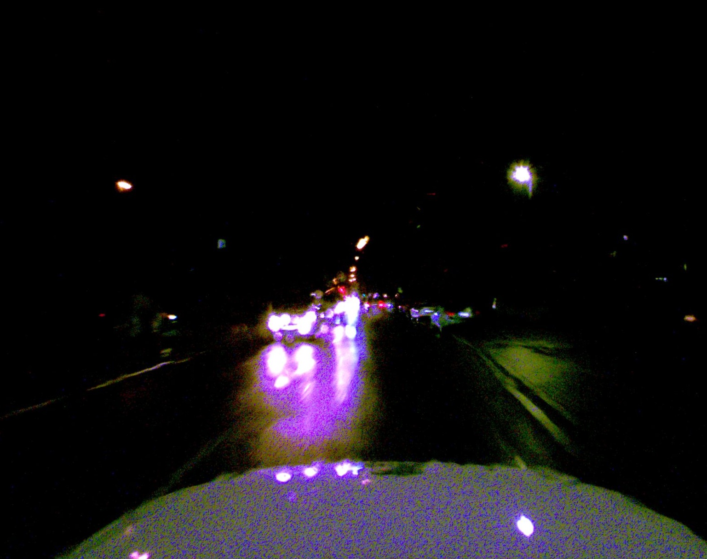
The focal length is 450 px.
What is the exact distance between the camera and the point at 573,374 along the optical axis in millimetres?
8166

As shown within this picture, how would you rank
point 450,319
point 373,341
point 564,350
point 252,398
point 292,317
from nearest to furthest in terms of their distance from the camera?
point 252,398 < point 564,350 < point 373,341 < point 292,317 < point 450,319

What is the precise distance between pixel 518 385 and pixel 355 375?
10.1ft

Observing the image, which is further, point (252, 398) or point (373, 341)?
point (373, 341)

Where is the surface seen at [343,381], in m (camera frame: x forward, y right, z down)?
(8.29, -0.18, 1.86)

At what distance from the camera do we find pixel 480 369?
9.28 meters

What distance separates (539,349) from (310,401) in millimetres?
8853

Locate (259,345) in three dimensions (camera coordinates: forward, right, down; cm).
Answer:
(1553, -323, 224)

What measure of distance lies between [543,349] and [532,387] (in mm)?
6176

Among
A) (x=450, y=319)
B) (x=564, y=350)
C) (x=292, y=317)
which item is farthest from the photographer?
(x=450, y=319)

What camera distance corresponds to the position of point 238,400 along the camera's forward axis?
696 centimetres

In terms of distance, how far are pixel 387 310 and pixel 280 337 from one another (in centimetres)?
4852

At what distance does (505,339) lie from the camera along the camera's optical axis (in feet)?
57.0

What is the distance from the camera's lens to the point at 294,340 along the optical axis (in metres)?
17.5

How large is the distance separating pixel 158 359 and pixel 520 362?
906 cm

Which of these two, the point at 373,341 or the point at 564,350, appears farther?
the point at 373,341

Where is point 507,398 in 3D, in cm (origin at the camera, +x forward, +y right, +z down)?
(657, 233, 177)

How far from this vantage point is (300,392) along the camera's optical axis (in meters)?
7.47

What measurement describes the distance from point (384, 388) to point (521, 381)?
7.82 ft

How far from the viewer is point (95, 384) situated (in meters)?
8.89

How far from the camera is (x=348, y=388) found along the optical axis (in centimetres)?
777

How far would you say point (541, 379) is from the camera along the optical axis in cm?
763
